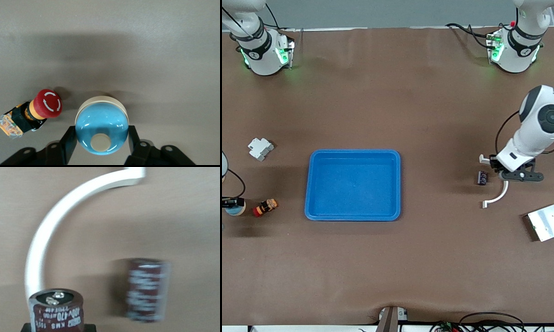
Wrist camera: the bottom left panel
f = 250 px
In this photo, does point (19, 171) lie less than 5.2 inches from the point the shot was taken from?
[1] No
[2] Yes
[1]
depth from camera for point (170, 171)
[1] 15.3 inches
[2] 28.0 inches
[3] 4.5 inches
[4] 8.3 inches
[4]
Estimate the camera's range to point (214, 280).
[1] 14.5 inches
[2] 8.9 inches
[2]
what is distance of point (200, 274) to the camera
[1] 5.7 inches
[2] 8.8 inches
[2]
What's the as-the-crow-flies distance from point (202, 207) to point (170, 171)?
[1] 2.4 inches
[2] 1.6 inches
[2]
